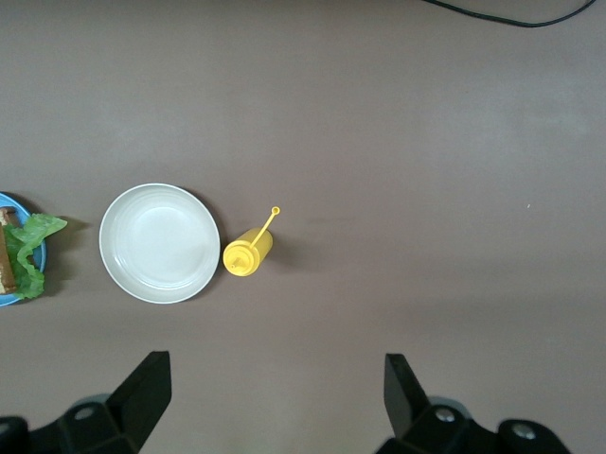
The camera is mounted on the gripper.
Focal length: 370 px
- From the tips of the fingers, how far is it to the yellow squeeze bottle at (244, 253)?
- 301 mm
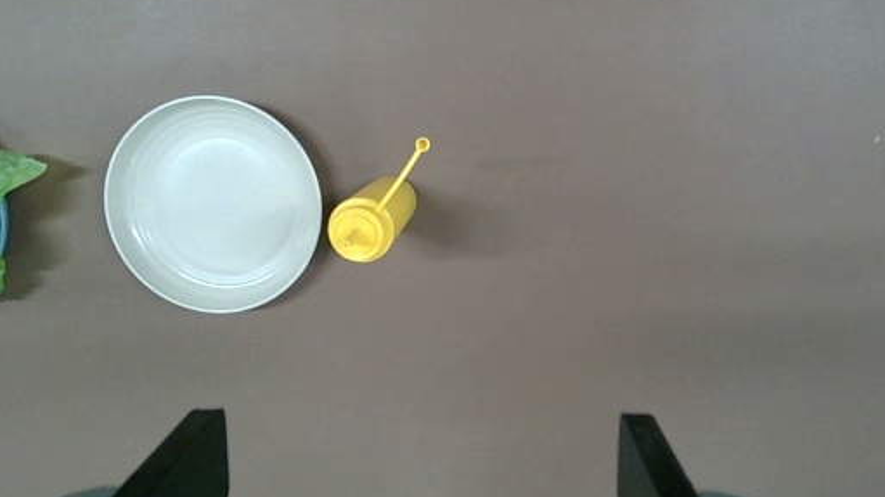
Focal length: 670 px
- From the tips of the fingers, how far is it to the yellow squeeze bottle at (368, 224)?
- 311 mm
